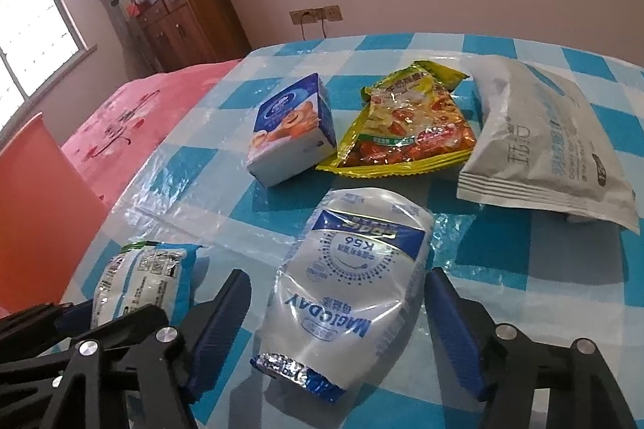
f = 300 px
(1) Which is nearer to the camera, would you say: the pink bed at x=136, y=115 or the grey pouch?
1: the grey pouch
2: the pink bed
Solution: 1
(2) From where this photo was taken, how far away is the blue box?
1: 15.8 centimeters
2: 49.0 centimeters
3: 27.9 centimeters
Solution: 1
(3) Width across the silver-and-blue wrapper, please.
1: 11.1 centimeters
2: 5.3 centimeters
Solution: 2
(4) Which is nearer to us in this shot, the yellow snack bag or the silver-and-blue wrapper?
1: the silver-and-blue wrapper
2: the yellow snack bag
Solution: 1
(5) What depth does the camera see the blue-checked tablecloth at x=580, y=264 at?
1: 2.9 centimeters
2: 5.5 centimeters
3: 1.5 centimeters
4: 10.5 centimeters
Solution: 4
